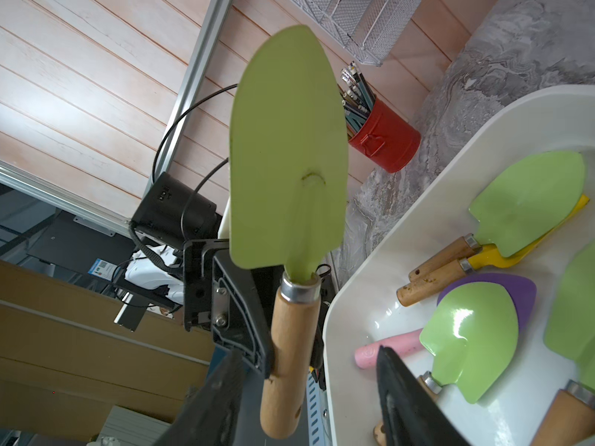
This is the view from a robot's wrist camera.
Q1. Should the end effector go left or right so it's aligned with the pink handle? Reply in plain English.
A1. For alignment with the pink handle, the direction of travel is right.

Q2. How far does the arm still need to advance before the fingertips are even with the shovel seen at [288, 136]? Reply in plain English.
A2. Only counting the approach direction, the shovel seen at [288, 136] is forward of the fingertip plane by 3 centimetres.

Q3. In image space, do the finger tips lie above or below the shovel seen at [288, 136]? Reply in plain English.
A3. In the shot, the finger tips are below the shovel seen at [288, 136].

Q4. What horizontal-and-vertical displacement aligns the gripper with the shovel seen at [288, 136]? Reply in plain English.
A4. Relative to where the gripper currently aims, the shovel seen at [288, 136] lies 1 centimetre to the left and 7 centimetres up.

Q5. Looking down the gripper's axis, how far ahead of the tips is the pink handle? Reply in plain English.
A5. Measured along the approach axis, the fingertips are short of the pink handle by 13 centimetres.

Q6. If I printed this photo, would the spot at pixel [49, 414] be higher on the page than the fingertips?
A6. No.

